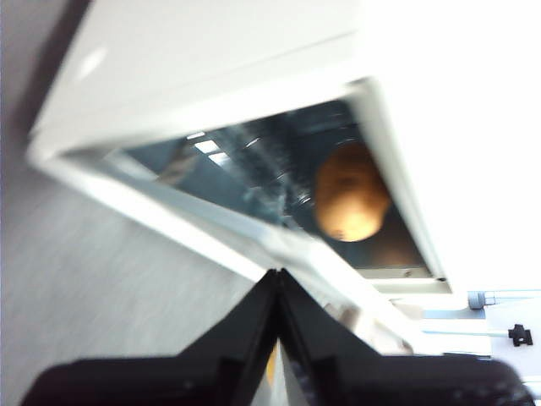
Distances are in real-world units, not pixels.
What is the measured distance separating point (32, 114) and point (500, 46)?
0.262m

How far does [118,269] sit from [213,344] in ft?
0.723

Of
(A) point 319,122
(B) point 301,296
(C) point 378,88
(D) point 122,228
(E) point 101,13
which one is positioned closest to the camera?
(B) point 301,296

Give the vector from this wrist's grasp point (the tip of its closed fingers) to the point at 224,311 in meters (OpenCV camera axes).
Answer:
(-0.053, 0.078, 0.258)

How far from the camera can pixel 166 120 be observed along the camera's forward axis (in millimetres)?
155

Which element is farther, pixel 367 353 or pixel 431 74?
pixel 431 74

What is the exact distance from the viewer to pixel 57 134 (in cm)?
17.6

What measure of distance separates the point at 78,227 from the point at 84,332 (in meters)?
0.069

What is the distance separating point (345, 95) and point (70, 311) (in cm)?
21.5

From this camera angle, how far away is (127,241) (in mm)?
287

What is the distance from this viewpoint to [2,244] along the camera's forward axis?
21.2 cm

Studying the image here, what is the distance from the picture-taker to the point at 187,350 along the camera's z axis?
8.2 centimetres

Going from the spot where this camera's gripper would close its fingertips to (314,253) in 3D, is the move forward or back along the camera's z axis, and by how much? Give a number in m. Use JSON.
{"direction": "forward", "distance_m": 0.062}

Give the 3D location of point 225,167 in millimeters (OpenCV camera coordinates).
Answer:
(-46, -33, 344)

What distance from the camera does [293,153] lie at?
0.447 m

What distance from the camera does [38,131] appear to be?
18.3cm

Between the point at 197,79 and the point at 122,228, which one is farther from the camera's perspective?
the point at 122,228

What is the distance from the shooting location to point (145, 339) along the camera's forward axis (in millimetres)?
292

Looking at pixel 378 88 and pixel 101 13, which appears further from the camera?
pixel 101 13

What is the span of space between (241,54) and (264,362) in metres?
0.103

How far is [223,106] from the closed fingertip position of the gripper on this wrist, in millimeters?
72

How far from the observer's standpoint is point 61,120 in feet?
0.579

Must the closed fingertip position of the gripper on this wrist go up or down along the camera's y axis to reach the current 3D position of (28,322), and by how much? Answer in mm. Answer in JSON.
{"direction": "down", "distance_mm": 38}

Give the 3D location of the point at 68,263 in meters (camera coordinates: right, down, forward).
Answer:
(-0.132, 0.038, 0.245)

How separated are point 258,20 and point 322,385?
123 millimetres

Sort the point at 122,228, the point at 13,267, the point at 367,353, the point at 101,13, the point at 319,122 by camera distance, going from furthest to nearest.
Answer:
the point at 319,122
the point at 122,228
the point at 13,267
the point at 101,13
the point at 367,353

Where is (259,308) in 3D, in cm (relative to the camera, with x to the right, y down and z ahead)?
(-0.4, 2.7, 10.0)
